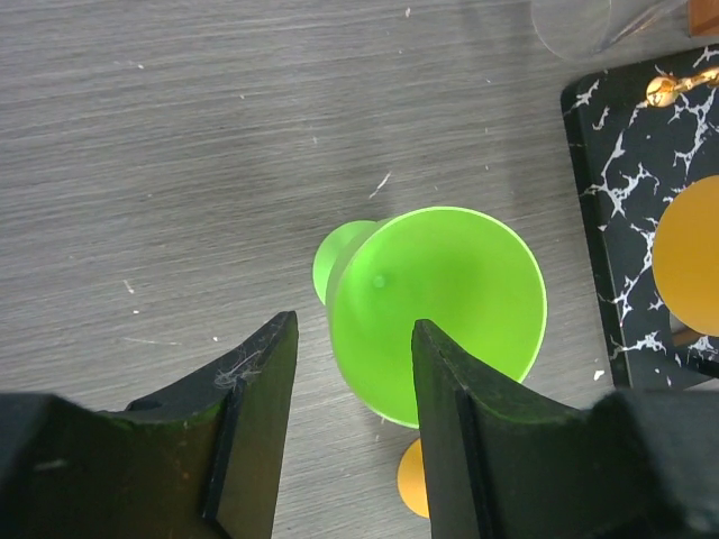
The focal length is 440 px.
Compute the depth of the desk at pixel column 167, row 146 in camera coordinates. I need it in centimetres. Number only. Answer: 29.2
